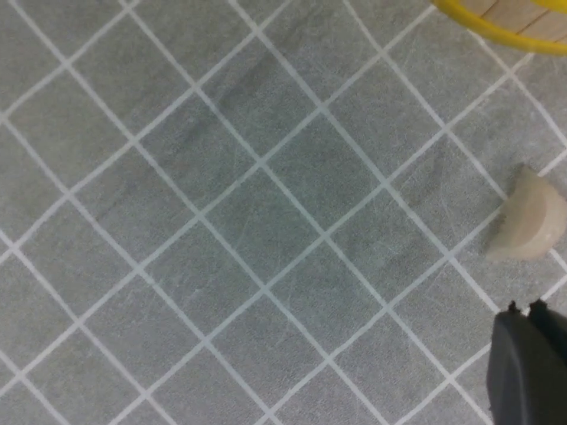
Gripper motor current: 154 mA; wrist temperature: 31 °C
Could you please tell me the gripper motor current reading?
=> 154 mA
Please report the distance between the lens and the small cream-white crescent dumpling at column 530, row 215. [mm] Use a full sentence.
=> Seen from the camera, the small cream-white crescent dumpling at column 530, row 215 lies at a depth of 244 millimeters.
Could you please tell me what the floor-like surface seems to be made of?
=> It seems to be made of grey tiles with lighter grout lines.
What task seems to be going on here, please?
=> Possibly picking up the pale crescent-shaped object
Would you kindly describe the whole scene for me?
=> The view shows a grey tiled surface with pale lines forming a diagonal grid. A pale cream, crescent-shaped object lies at the right, with part of a dark gripper below it in the lower right corner. Part of a yellow-rimmed object is visible in the upper right corner.
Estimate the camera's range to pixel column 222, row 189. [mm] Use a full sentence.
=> Along the camera's viewing axis, pixel column 222, row 189 is 266 millimeters out.
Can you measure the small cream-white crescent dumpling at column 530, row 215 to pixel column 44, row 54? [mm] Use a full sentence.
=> In the real scene, the small cream-white crescent dumpling at column 530, row 215 and pixel column 44, row 54 are separated by 244 millimeters, point to point.
